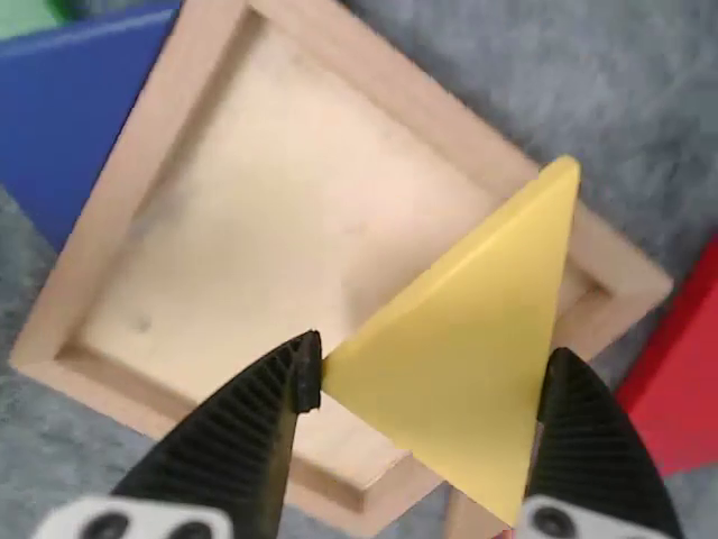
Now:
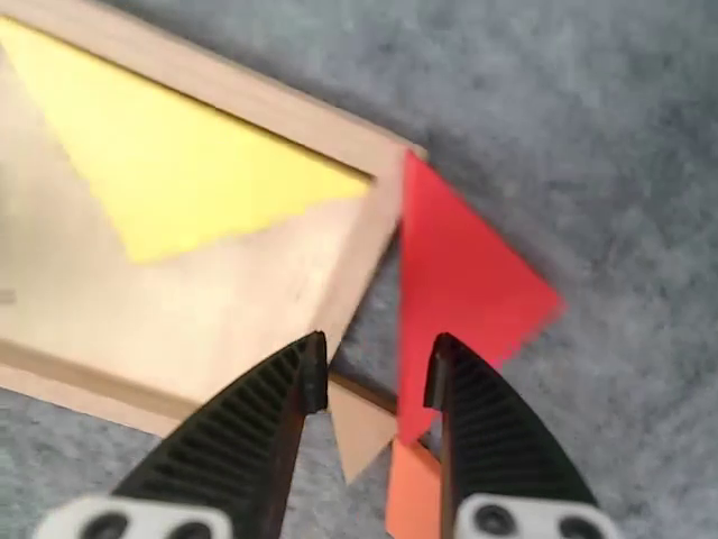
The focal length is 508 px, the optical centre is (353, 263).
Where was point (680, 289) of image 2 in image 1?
out of view
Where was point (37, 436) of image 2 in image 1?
[120, 460]
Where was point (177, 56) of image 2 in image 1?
[449, 117]
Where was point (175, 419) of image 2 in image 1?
[293, 472]
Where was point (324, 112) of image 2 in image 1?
[579, 206]
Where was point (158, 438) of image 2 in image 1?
hidden
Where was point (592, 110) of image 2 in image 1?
out of view
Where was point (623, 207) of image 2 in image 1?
out of view
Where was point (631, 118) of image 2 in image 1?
out of view
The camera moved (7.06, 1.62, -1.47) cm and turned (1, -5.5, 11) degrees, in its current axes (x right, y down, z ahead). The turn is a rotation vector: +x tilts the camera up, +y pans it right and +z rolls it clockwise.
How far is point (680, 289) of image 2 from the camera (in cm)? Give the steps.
In image 1: out of view, so can't triangulate
Depth ≈ 15.9 cm
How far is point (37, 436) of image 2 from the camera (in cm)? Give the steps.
In image 1: (120, 460)
Lens distortion: small
With the camera's turn undone = (120, 460) rotated by (-1, 5.5, -11) degrees = (216, 498)
Parallax in x = 216 - 37 = 179 px
Pixels from centre = 216 - 353 = -137 px
Depth = (focal length × move right - pixels from centre × move ahead) / parallax = (508 × 7.06 - (-137) × (-1.47)) / 179 = (3586.48 - 201.39) / 179 = 3385.09 / 179 = 18.9 cm
